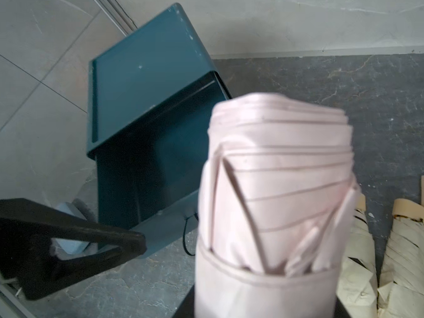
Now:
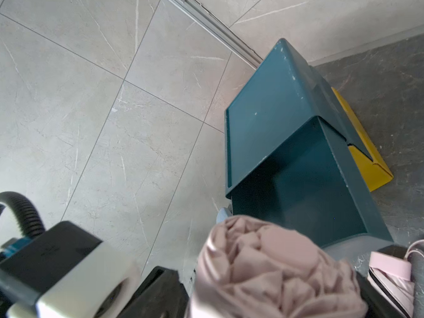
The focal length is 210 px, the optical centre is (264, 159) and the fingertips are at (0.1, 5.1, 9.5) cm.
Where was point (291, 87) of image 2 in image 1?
[188, 45]
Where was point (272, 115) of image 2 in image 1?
[163, 69]
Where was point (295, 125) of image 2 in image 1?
[191, 78]
